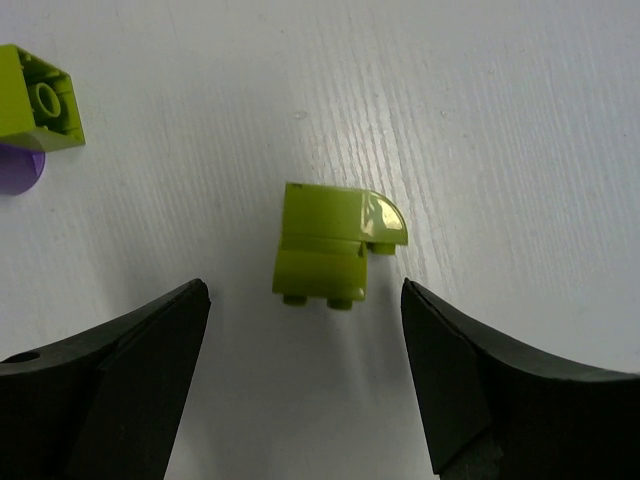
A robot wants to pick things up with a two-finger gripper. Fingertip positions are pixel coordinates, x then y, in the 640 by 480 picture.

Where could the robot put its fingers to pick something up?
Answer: [[266, 298], [405, 185]]

